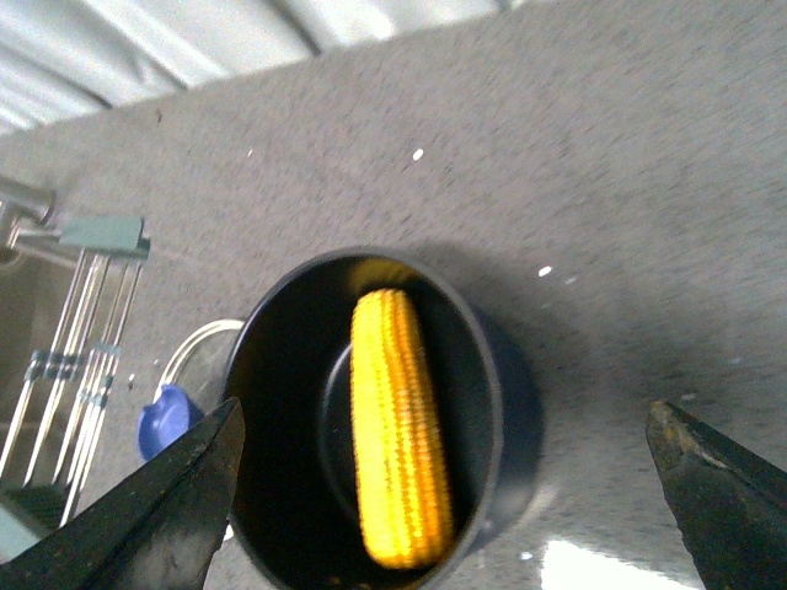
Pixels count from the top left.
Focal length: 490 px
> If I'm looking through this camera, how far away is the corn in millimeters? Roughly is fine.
254 millimetres from the camera.
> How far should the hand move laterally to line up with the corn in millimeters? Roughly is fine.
5 millimetres to the left, more or less.
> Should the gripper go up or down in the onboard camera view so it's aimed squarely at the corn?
Shift down, then it points at the corn.
